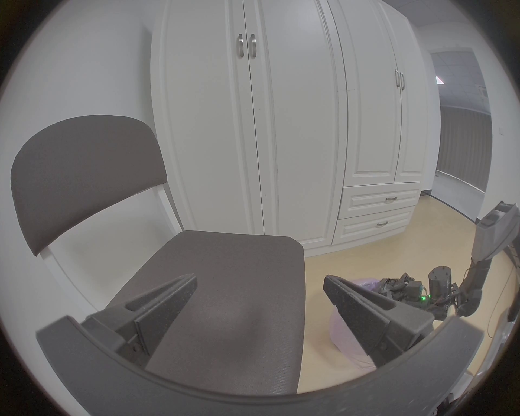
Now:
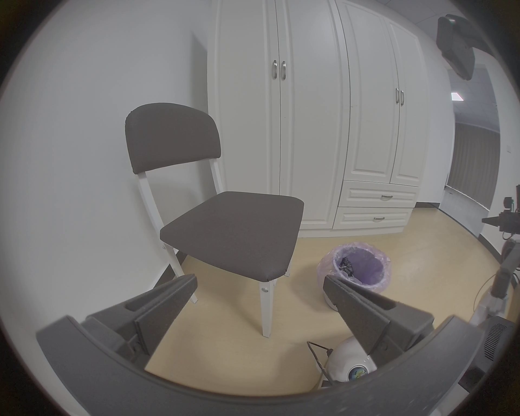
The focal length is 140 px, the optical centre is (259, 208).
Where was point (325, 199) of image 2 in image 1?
[322, 213]
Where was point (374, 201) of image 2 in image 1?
[378, 206]
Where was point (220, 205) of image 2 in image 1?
[168, 271]
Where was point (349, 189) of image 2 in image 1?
[351, 197]
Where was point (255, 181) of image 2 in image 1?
[229, 202]
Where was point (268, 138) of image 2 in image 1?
[239, 141]
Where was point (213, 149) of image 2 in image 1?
[155, 173]
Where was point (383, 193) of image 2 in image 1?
[387, 195]
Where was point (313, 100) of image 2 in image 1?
[298, 83]
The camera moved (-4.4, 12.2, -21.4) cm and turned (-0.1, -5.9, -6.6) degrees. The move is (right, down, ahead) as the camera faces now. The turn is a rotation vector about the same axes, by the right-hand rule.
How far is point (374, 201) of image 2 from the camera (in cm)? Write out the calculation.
Same point in image 1: (378, 206)
Lens distortion: too large to triangulate
Estimated depth ≈ 82.1 cm
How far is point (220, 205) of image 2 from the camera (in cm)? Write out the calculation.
Same point in image 1: (168, 271)
Lens distortion: too large to triangulate
Estimated depth ≈ 48.7 cm
